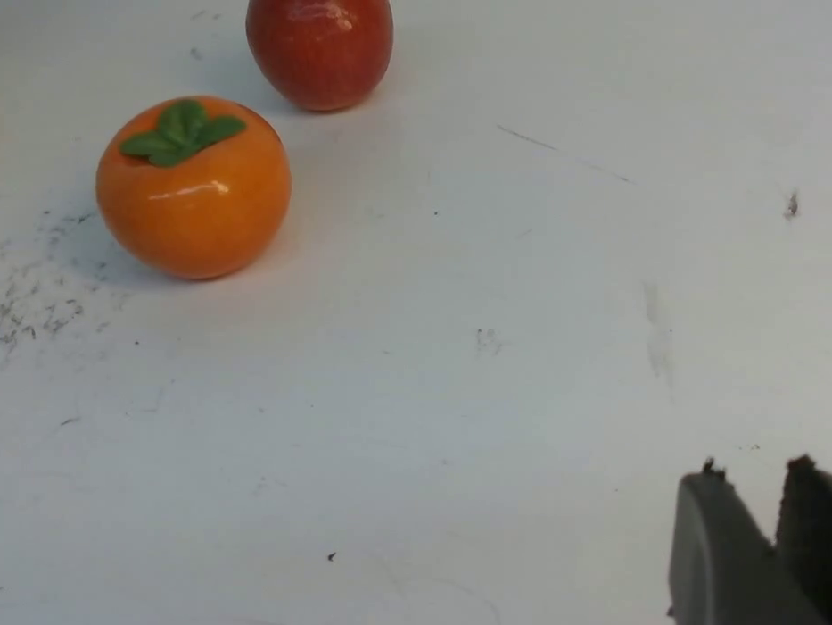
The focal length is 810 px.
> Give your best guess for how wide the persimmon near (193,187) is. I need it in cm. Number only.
8.0
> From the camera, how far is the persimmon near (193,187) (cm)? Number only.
32.9
